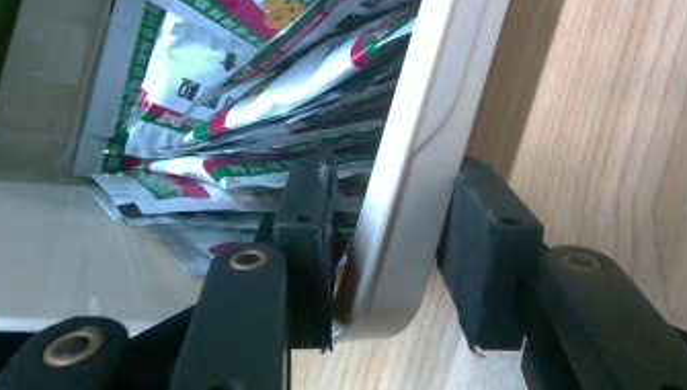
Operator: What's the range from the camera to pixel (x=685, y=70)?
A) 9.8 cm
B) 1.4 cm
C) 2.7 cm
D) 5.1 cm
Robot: A)
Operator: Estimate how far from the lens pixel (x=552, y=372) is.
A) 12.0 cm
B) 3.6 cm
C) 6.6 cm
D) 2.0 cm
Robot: C)
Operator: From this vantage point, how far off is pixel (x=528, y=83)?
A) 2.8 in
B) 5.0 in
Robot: B)
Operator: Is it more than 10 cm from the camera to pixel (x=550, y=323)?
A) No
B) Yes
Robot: A)
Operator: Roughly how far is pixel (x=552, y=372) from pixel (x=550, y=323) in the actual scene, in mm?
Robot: 8 mm.
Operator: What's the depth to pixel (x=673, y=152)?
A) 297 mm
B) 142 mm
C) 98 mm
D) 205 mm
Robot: C)
